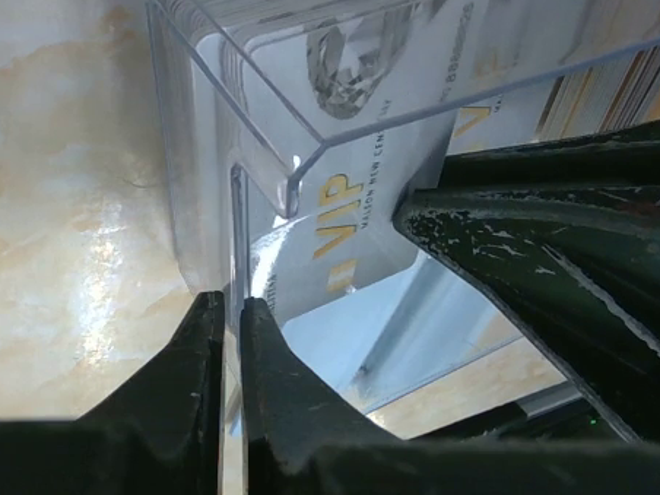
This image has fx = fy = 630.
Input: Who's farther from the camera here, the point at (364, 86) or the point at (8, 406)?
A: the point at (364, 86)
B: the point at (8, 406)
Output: B: the point at (8, 406)
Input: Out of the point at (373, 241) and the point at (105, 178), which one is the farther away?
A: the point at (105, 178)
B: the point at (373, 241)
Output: B: the point at (373, 241)
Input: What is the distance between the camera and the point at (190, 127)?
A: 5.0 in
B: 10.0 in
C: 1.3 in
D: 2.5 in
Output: A: 5.0 in
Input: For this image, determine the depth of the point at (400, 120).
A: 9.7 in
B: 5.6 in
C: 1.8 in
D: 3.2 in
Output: B: 5.6 in
